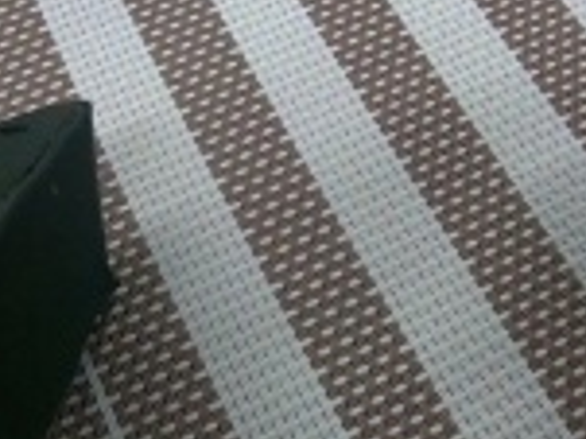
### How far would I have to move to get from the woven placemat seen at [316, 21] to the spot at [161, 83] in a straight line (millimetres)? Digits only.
24

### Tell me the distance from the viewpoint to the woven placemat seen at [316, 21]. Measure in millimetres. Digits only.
120

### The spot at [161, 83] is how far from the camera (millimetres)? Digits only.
116

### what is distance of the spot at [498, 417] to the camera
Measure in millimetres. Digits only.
96

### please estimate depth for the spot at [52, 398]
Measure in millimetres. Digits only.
82

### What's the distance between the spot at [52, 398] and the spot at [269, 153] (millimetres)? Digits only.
44

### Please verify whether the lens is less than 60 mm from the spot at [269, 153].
No.

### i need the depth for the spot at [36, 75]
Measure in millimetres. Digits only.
117

